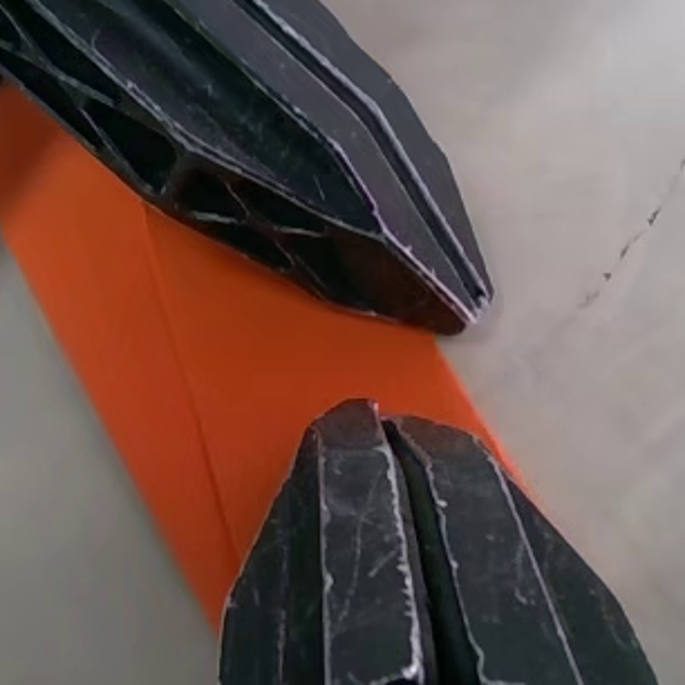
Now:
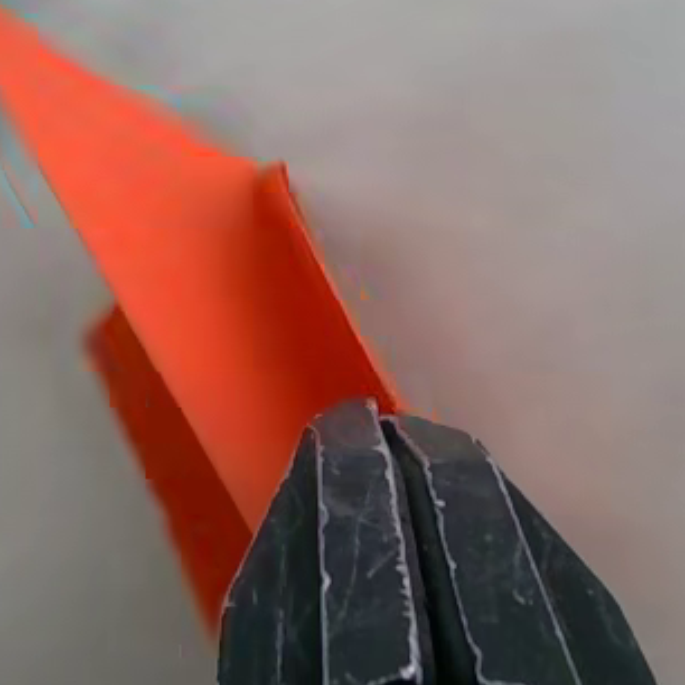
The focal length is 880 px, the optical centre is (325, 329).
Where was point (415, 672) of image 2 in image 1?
on the gripper
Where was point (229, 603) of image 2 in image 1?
on the gripper
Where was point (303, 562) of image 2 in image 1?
on the gripper
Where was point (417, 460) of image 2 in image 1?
on the gripper
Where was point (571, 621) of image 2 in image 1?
on the gripper
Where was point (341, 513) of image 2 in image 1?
on the gripper
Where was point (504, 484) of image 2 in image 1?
on the gripper
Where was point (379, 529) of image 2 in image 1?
on the gripper
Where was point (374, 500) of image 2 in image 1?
on the gripper
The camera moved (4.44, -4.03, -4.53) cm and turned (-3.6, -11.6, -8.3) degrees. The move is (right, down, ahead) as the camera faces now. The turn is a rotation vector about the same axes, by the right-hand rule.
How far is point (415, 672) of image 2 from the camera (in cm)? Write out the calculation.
In image 1: it moves with the camera, so can't triangulate
Estimated depth ≈ 5.8 cm
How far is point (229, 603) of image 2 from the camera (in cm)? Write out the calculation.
In image 1: it moves with the camera, so can't triangulate
Estimated depth ≈ 6.7 cm
